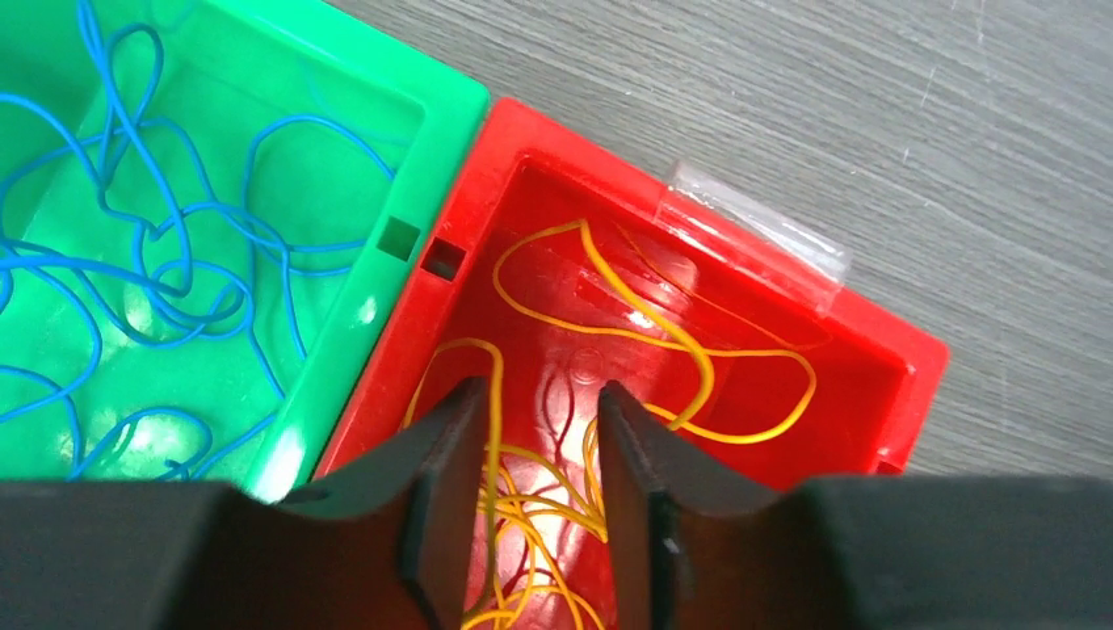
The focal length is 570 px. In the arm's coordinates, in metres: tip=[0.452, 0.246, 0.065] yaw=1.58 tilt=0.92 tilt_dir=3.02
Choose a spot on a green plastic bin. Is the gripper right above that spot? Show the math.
Green plastic bin: pixel (272, 59)
Where the gripper would land: (518, 380)
Offset right in the picture ≈ -0.060 m
Offset up in the picture ≈ 0.074 m
Picture right, in the arm's axes = (cos(yaw), sin(yaw)) = (cos(1.58), sin(1.58)) = (-0.009, 1.000)
Picture up, in the arm's axes = (-sin(yaw), cos(yaw)) = (-1.000, -0.009)
Move = offset right × picture right + offset up × picture up = -0.060 × (-0.009, 1.000) + 0.074 × (-1.000, -0.009) = (-0.073, -0.061) m
Target = tip + move = (0.452, 0.246) + (-0.073, -0.061) = (0.379, 0.185) m
Length of the move = √((-0.073)² + (-0.061)²) = 0.095 m
Lined up (within 0.02 m)? 0.095 ≥ 0.02, so no
